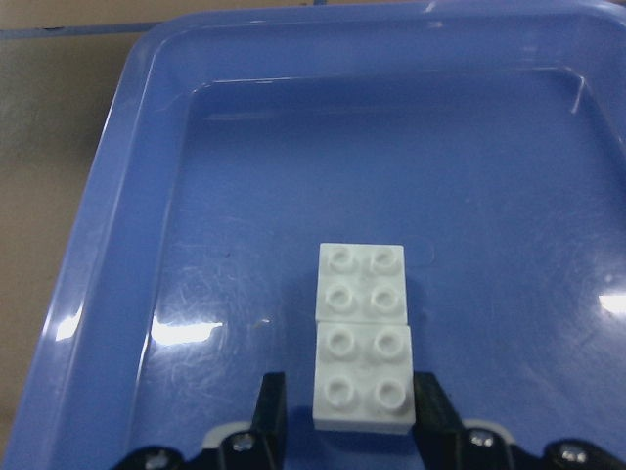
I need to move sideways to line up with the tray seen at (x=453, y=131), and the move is 58mm right.
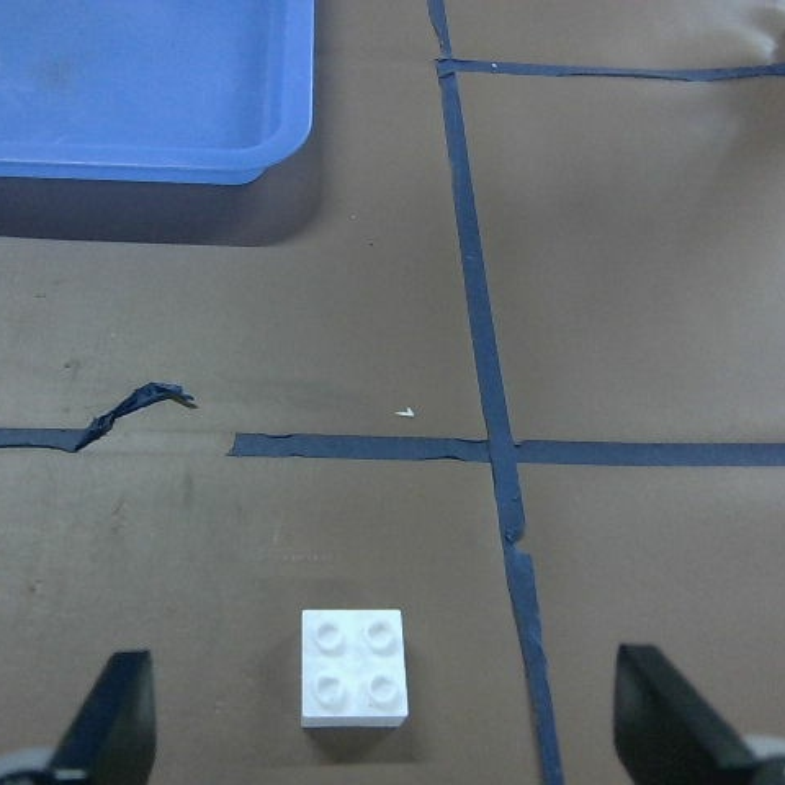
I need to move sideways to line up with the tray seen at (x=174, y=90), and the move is 93mm left.
